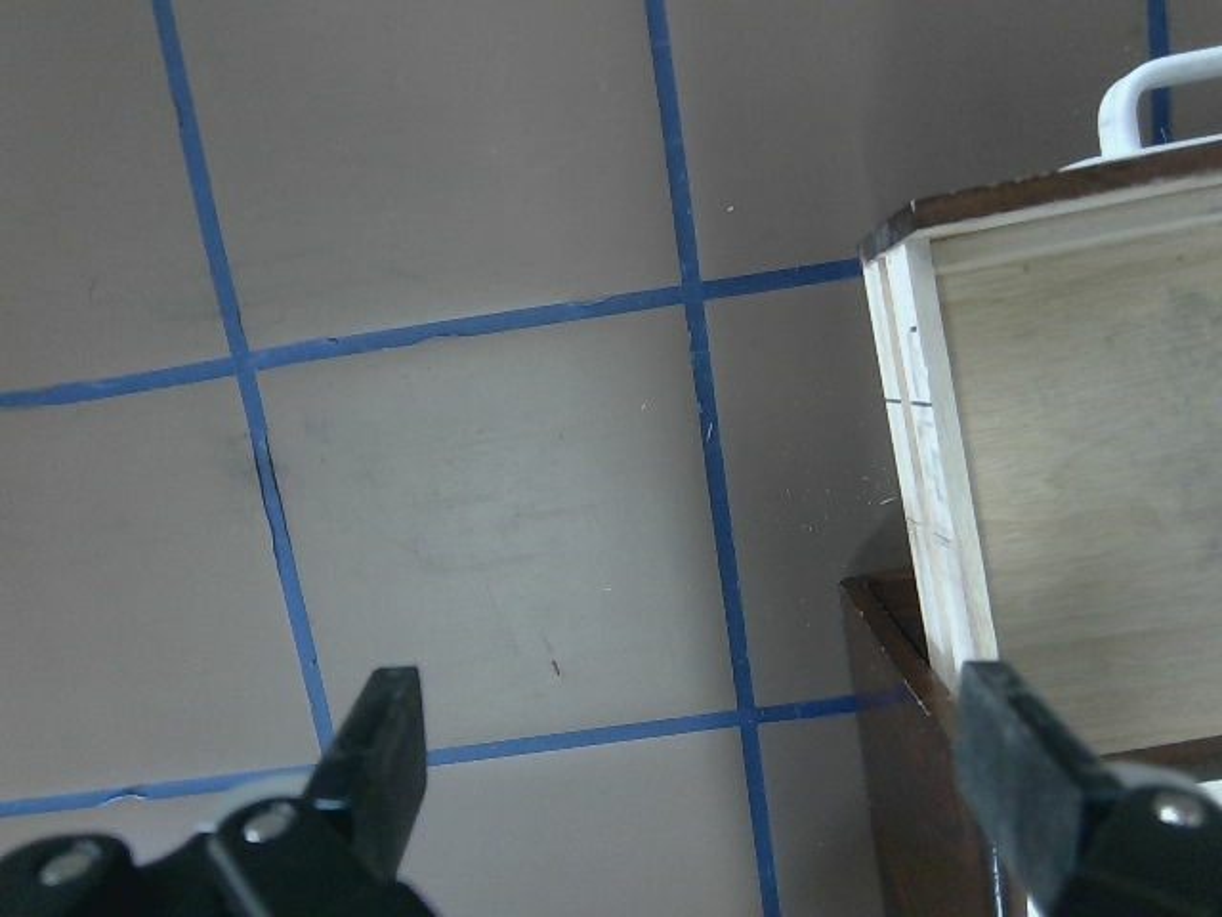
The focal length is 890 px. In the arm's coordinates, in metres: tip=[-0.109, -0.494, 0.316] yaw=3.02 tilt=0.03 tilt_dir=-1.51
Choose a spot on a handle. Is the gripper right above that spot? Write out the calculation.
Handle: pixel (1194, 65)
Where the gripper would land: (664, 423)
Error right in the picture: about 0.178 m
Error up in the picture: about 0.139 m
Picture right, in the arm's axes = (cos(yaw), sin(yaw)) = (cos(3.02), sin(3.02)) = (-0.993, 0.121)
Picture up, in the arm's axes = (-sin(yaw), cos(yaw)) = (-0.121, -0.993)
Move = error right * picture right + error up * picture up = 0.178 * (-0.993, 0.121) + 0.139 * (-0.121, -0.993) = (-0.194, -0.116) m
Target = tip + move = (-0.109, -0.494) + (-0.194, -0.116) = (-0.303, -0.610) m
Distance to move = sqrt((-0.194)^2 + (-0.116)^2) = 0.226 m
Lined up (within 0.02 m)? 0.226 >= 0.02, so no
